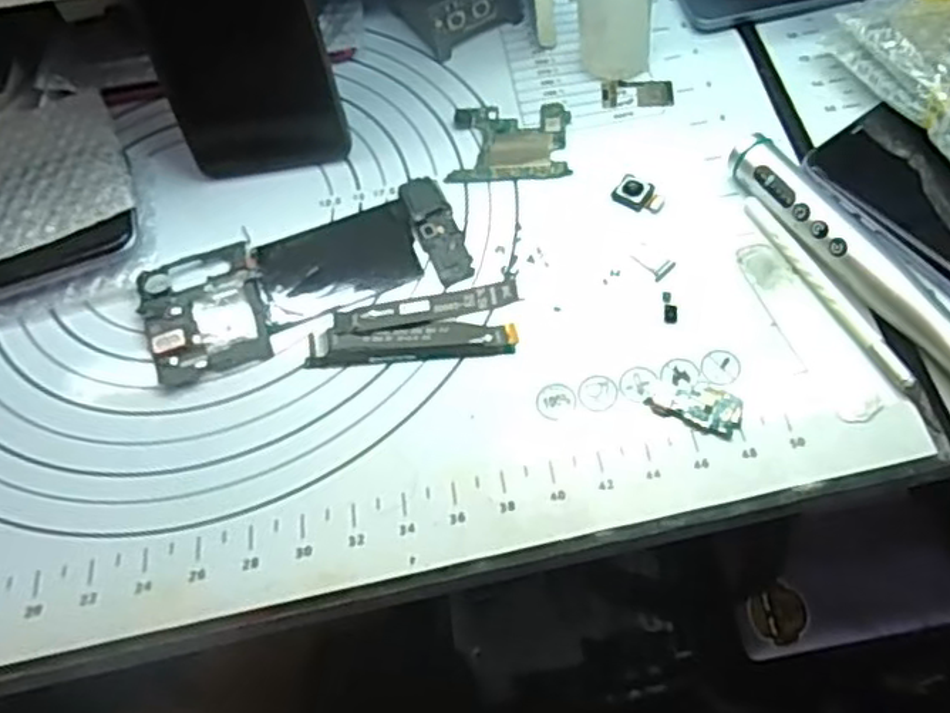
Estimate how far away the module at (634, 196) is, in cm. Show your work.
Opposite edges: (615, 186), (663, 206)
True size ~ 2.5 cm
Size in pixels = sqrt((663 - 615)**2 + (206 - 186)**2) = 52 px
Focal length ~ 860 px
Depth = focal length * true size / size in pixels = 860 * 2.5 / 52 = 41.3 cm
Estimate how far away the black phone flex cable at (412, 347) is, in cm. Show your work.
Opposite edges: (309, 350), (517, 335)
True size ~ 9.2 cm
Size in pixels = sqrt((517 - 309)**2 + (350 - 335)**2) = 209 px
Depth = focal length * true size / size in pixels = 860 * 9.2 / 209 = 37.9 cm
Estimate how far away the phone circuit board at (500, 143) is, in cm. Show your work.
Opposite edges: (445, 179), (571, 172)
True size ~ 6.5 cm
Size in pixels = sqrt((571 - 445)**2 + (179 - 172)**2) = 126 px
Depth = focal length * true size / size in pixels = 860 * 6.5 / 126 = 44.4 cm
